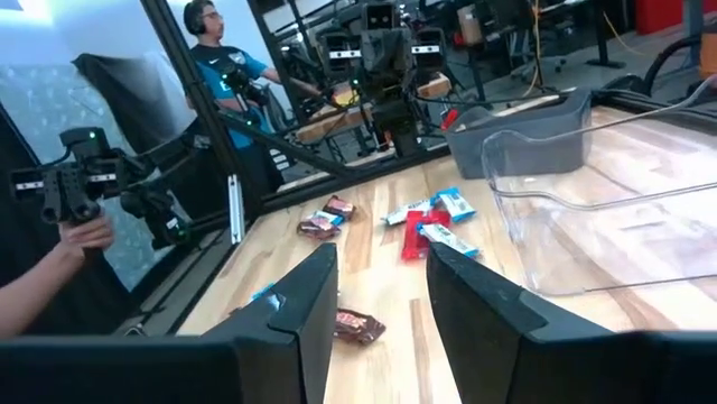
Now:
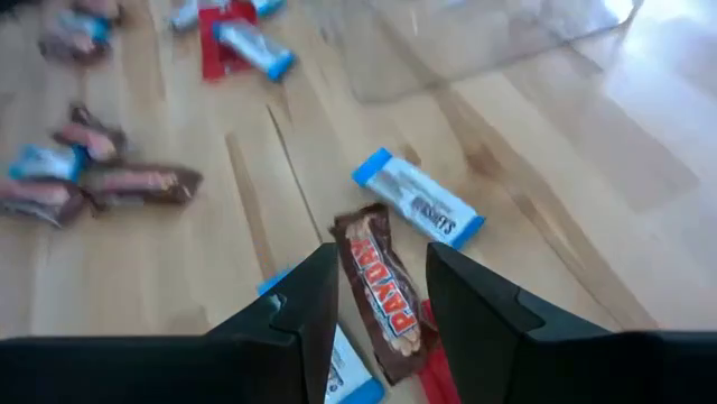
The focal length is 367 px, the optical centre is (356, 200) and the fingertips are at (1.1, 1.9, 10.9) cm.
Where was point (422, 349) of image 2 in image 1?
out of view
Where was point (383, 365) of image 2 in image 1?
out of view
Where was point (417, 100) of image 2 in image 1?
[592, 297]
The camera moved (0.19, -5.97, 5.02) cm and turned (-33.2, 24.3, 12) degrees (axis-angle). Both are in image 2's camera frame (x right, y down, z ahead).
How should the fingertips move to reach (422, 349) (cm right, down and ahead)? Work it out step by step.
Match in image 1: out of view, so can't triangulate
Depth by eye: about 19.4 cm
Right of the camera = (x - centre x) * depth / focal length = (422 - 356) * 19.4 / 367 = 3.5 cm
Down from the camera = (y - centre y) * depth / focal length = (349 - 200) * 19.4 / 367 = 7.9 cm
From the fingertips = (right, down, depth) - fingertips = (3.5, 7.9, 19.4) - (1.1, 1.9, 10.9) = (2.4, 6.0, 8.5) cm
Would the fingertips close on that exact spot? no
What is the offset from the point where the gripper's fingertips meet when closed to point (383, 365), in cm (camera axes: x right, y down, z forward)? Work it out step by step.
Match in image 1: out of view, so can't triangulate
Depth by eye: about 19.5 cm
Right of the camera = (x - centre x) * depth / focal length = (383 - 356) * 19.5 / 367 = 1.4 cm
Down from the camera = (y - centre y) * depth / focal length = (365 - 200) * 19.5 / 367 = 8.8 cm
From the fingertips = (right, down, depth) - fingertips = (1.4, 8.8, 19.5) - (1.1, 1.9, 10.9) = (0.3, 6.9, 8.6) cm
Would the fingertips close on that exact spot? no
